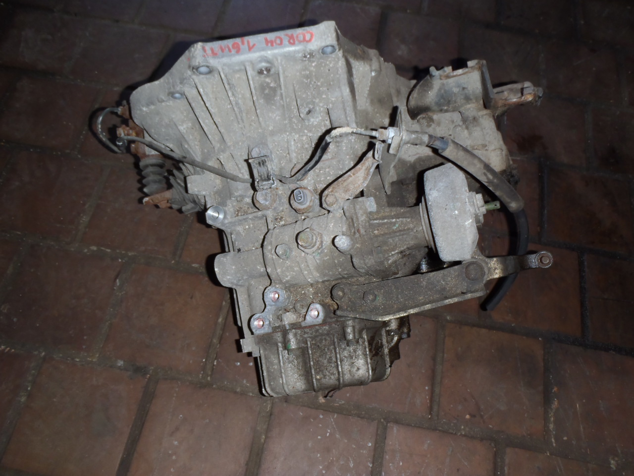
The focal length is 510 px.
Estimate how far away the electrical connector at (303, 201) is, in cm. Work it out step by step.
Opposite edges: (302, 187), (302, 213)
Physical span ~ 2.9 cm
Span in pixels = 213 - 187 = 26 px
Depth = focal length * physical span / span in pixels = 510 * 2.9 / 26 = 56.9 cm
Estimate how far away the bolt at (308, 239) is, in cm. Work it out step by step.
Opposite edges: (296, 240), (323, 240)
Physical span ~ 2.9 cm
Span in pixels = 323 - 296 = 27 px
Depth = focal length * physical span / span in pixels = 510 * 2.9 / 27 = 54.8 cm
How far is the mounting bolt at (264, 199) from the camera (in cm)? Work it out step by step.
Opposite edges: (253, 199), (276, 199)
Physical span ~ 2.6 cm
Span in pixels = 276 - 253 = 23 px
Depth = focal length * physical span / span in pixels = 510 * 2.6 / 23 = 57.7 cm
